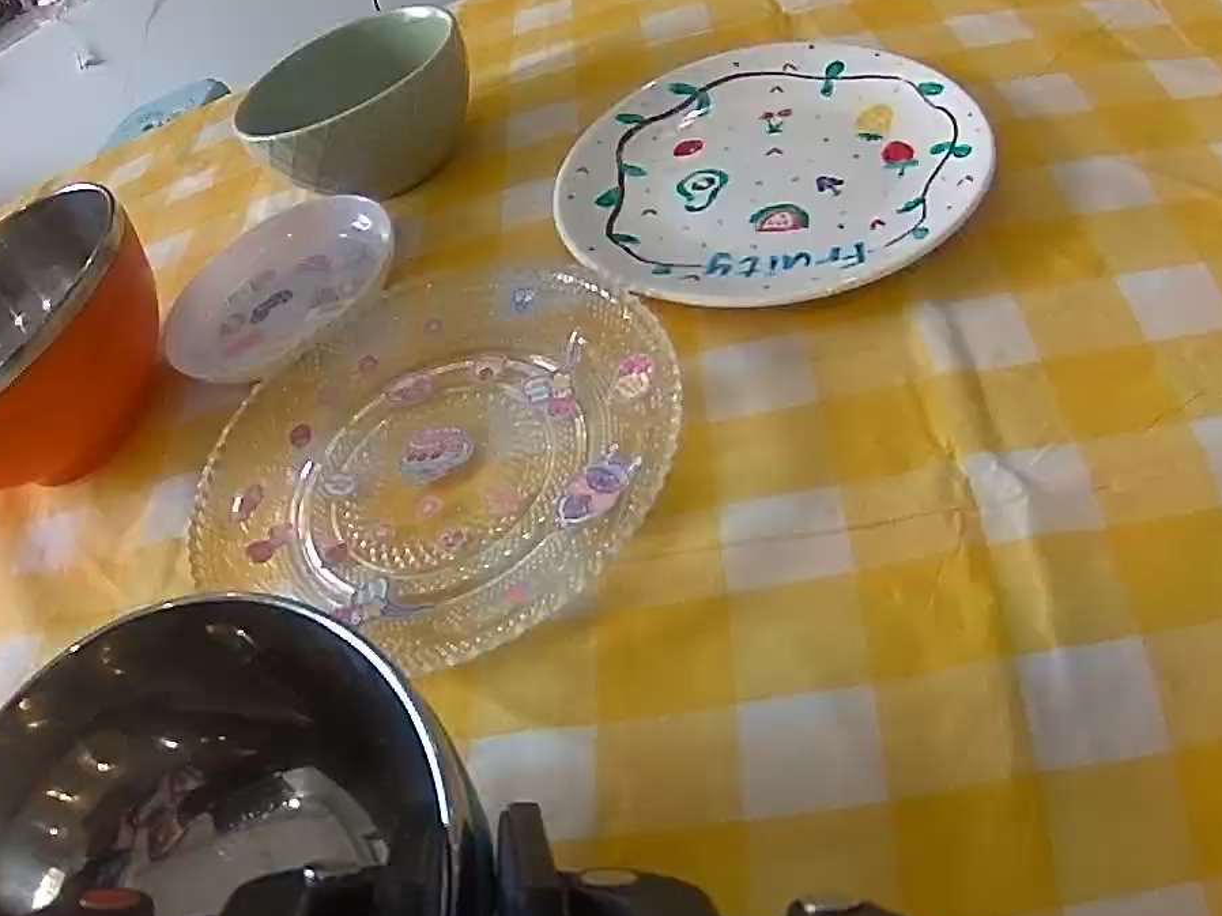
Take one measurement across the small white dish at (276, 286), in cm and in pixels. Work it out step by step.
Real size: about 9.5 cm
Edges: (176, 369), (380, 205)
Apparent size = sqrt((380 - 176)^2 + (369 - 205)^2) = 262 px
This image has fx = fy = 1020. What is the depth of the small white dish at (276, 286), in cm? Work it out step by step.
Distance from the camera = focal length * real size / apparent size = 1020 * 9.5 / 262 = 37.0 cm
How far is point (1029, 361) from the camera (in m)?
0.229
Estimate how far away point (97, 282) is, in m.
0.305
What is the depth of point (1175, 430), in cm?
20.2
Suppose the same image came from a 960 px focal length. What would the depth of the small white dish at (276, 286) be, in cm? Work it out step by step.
Distance from the camera = focal length * real size / apparent size = 960 * 9.5 / 262 = 34.8 cm
